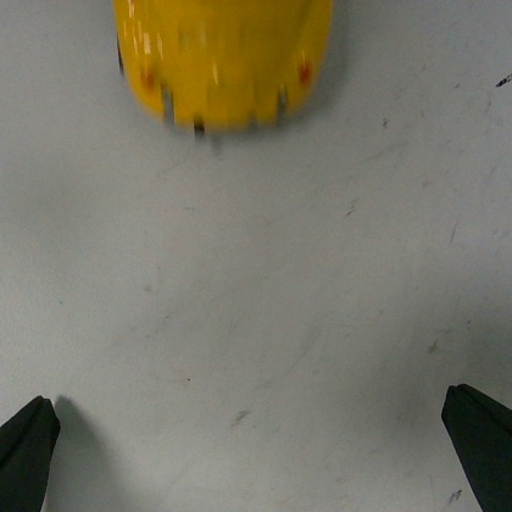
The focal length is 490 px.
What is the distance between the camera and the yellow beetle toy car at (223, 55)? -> Depth: 9.1 centimetres.
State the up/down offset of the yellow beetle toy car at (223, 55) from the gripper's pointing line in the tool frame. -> Moving 6.4 centimetres up aligns it.
